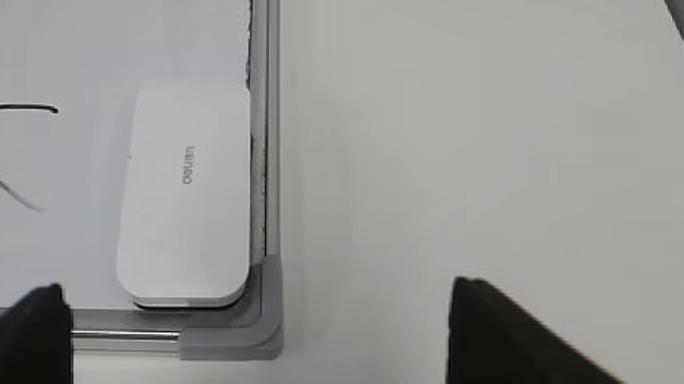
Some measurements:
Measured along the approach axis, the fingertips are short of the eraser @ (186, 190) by 9 in.
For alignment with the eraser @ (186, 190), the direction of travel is left.
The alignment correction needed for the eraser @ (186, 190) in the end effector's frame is 1 in left and 3 in down.
